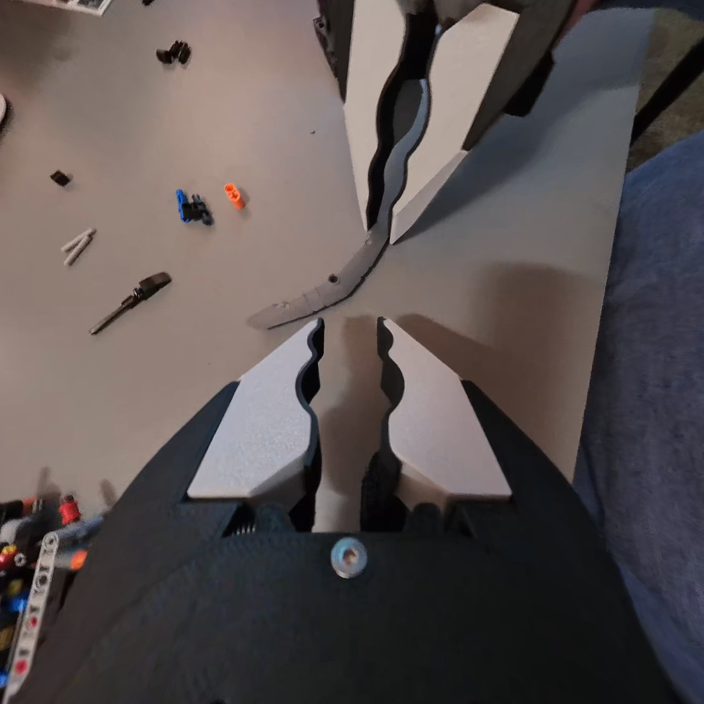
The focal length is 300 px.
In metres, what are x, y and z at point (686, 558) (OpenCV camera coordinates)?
(0.139, 0.086, 0.123)

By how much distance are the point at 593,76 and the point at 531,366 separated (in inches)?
8.50

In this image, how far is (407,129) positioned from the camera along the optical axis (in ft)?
0.577

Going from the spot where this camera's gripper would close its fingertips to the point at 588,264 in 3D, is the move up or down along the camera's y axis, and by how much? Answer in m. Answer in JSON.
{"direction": "up", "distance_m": 0.037}

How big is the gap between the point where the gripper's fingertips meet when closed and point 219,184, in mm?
151

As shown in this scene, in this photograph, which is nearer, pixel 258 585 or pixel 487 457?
pixel 258 585

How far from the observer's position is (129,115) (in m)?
0.228

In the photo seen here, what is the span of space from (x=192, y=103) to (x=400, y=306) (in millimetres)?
228

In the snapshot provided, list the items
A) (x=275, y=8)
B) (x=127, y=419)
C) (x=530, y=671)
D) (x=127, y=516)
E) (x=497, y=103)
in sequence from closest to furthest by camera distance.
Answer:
(x=530, y=671) → (x=127, y=516) → (x=497, y=103) → (x=127, y=419) → (x=275, y=8)

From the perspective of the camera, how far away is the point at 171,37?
9.62 inches

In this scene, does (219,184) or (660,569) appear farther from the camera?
(219,184)

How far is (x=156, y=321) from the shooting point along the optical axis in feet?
0.619

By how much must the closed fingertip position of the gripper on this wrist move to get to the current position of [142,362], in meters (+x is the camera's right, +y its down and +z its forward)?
(-0.130, 0.022, 0.031)

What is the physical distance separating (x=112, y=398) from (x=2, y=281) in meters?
0.124

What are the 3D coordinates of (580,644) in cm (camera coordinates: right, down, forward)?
(3.1, 4.0, 4.0)

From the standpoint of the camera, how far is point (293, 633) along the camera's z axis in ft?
0.135

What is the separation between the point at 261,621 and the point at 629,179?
0.290 metres

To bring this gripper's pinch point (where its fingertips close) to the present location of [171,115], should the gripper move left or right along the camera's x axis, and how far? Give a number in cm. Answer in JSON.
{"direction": "left", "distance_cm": 13.8}

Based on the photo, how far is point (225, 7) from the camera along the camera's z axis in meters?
0.248

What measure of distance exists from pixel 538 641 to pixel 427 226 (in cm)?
19.4

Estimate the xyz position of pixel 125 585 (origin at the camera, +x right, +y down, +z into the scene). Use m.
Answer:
(-0.038, 0.039, 0.049)

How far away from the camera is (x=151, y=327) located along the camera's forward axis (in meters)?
0.188

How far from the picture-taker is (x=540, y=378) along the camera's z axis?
165 millimetres

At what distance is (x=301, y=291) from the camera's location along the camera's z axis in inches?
7.34

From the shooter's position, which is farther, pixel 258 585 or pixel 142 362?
pixel 142 362

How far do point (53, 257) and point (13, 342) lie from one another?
6.2cm

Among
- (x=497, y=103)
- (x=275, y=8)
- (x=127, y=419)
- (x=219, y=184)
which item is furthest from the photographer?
(x=275, y=8)
